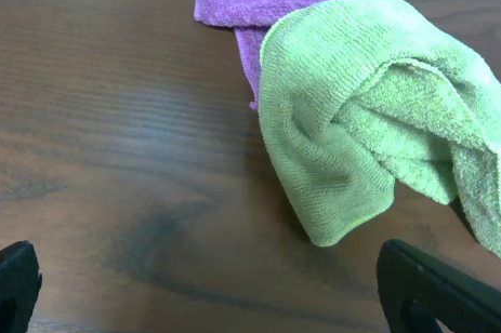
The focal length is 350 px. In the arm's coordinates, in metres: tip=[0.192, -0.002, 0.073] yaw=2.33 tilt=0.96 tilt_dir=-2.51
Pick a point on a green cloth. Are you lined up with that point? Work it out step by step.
Green cloth: at (386, 107)
Where the gripper would land, going straight down: (171, 299)
Gap right in the picture ≈ 0.090 m
Gap up in the picture ≈ 0.077 m
Picture right, in the arm's axes = (cos(yaw), sin(yaw)) = (cos(2.33), sin(2.33)) = (-0.688, 0.725)
Picture up, in the arm's axes = (-sin(yaw), cos(yaw)) = (-0.725, -0.688)
Move = gap right · picture right + gap up · picture up = 0.090 · (-0.688, 0.725) + 0.077 · (-0.725, -0.688) = (-0.118, 0.012) m
Target = tip + move = (0.192, -0.002) + (-0.118, 0.012) = (0.074, 0.010) m
Length of the move = √((-0.118)² + 0.012²) = 0.119 m
Lined up (within 0.02 m)? 0.119 ≥ 0.02, so no
